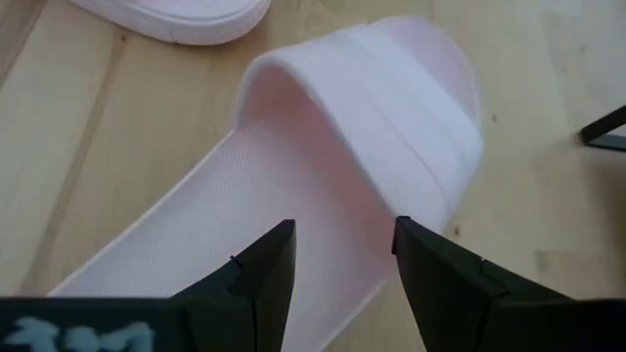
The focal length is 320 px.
Q1. Need depth of the wide strap at pixel (411,88) from the camera. Answer in inches.
A1. 5.2 inches

Q2. Quick one: depth of the point at (365,107)? Answer in inches.
A2. 4.6 inches

Q3. the camera and the pale pink slide at pixel (323,147) less than 3 inches apart?
A3. No

